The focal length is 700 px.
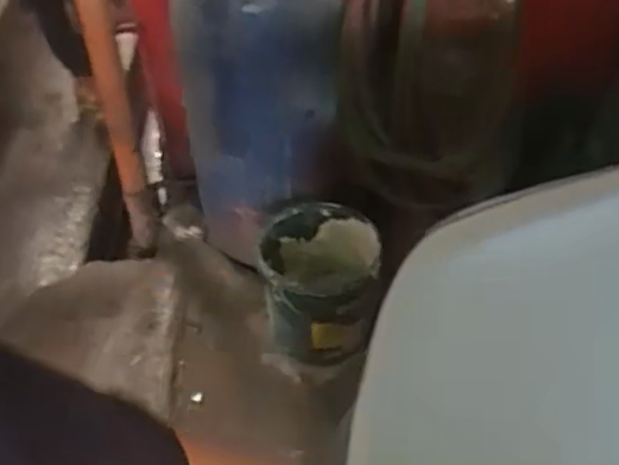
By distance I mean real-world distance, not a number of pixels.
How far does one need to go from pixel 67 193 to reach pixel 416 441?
2181 mm

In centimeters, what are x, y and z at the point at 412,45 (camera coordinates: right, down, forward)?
(22.0, -39.8, 147.7)

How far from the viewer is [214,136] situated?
1821 mm

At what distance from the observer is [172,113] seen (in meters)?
1.95

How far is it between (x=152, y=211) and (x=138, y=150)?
188 mm

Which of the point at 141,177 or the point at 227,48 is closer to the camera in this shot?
the point at 227,48

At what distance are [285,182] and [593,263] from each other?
1305 millimetres

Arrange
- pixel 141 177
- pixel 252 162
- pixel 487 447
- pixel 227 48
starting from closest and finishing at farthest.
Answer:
pixel 487 447 → pixel 227 48 → pixel 252 162 → pixel 141 177

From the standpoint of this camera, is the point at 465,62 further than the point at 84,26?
No

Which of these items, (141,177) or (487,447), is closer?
(487,447)

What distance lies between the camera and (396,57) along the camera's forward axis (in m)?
1.50

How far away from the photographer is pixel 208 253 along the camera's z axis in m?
1.96

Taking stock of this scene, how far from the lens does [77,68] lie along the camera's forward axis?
2758 mm

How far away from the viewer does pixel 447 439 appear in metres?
0.53

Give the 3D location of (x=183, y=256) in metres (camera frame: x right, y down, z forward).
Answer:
(-0.361, 0.068, 2.026)

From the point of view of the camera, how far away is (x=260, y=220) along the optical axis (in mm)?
1743

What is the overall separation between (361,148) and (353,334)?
1.429 feet

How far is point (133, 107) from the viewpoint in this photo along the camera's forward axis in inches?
79.66

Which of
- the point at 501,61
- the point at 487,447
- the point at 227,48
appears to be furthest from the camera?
the point at 227,48

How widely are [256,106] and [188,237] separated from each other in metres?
0.57

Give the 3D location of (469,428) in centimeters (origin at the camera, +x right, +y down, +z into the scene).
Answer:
(12.1, 14.8, 52.4)

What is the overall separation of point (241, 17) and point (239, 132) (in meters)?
0.33

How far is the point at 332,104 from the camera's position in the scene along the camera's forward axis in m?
1.60
